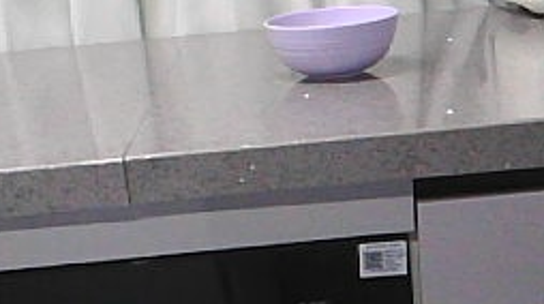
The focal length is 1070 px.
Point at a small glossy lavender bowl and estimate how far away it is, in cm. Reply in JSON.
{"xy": [328, 43], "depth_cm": 101.6}
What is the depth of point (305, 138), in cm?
85.3
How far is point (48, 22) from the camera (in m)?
1.47
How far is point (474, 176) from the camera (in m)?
0.89
